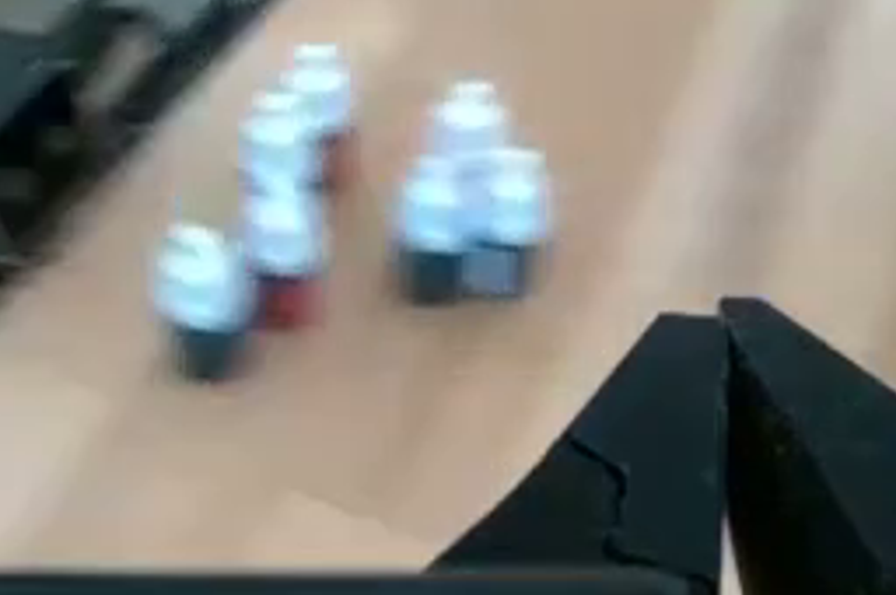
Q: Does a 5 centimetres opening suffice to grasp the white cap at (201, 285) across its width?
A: Yes
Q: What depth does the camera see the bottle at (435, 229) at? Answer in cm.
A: 29.0 centimetres
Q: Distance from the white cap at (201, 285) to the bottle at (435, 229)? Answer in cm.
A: 5.9 centimetres
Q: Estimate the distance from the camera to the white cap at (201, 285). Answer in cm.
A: 26.0 centimetres
